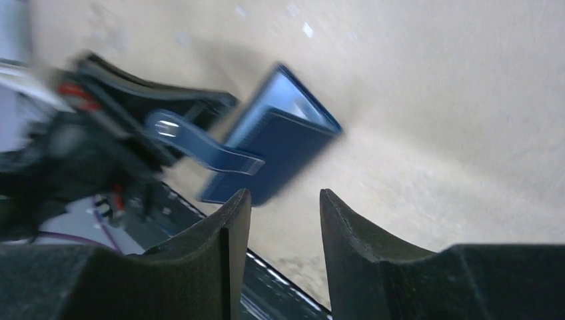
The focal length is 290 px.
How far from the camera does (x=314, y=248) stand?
0.914ft

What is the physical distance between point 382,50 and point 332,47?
3.9 centimetres

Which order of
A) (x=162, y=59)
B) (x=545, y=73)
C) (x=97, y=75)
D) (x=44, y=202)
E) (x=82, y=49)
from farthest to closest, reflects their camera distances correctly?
(x=82, y=49) > (x=162, y=59) > (x=44, y=202) > (x=97, y=75) > (x=545, y=73)

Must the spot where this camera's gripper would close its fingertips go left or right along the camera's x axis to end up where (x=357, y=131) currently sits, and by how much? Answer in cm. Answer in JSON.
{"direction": "right", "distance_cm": 5.7}

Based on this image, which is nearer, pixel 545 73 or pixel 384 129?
pixel 545 73

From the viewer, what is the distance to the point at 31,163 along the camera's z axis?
204 millimetres

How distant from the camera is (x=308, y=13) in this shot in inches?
8.89

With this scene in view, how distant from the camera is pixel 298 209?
0.28 m

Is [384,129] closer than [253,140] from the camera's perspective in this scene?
No

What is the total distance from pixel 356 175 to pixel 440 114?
7.6 centimetres

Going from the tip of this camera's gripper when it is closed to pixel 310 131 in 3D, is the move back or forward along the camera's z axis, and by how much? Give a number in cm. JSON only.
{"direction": "forward", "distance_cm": 6.1}

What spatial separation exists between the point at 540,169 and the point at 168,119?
0.24 meters

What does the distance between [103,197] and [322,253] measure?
0.38 m

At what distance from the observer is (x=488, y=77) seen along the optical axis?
17.7 cm

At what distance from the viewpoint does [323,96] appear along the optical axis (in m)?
0.24

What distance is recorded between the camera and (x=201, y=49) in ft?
0.96

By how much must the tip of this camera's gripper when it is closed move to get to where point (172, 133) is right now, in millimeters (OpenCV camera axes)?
(-79, -37, 52)

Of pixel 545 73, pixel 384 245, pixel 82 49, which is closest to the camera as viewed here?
pixel 384 245

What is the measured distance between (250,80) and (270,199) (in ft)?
0.39

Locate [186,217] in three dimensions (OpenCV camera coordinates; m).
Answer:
(-0.129, 0.067, 0.367)

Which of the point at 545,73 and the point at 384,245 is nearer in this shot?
the point at 384,245

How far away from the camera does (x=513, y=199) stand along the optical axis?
185 mm

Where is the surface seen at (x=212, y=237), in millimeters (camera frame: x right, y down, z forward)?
(-22, 21, 85)

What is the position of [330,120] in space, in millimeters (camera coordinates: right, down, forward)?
(34, -36, 232)

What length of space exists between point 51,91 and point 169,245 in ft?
0.56

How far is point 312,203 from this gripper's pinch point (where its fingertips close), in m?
0.12

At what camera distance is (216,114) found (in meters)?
0.27
